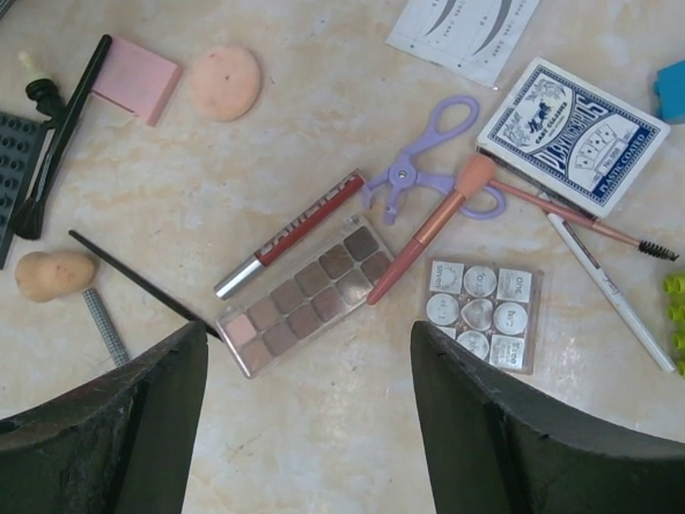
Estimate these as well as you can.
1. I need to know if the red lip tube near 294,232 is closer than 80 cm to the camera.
yes
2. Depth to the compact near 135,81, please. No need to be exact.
38 cm
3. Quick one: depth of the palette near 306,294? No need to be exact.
35 cm
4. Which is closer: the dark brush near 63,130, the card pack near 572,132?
the card pack
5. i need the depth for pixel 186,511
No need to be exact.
35 cm
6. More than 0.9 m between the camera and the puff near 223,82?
no
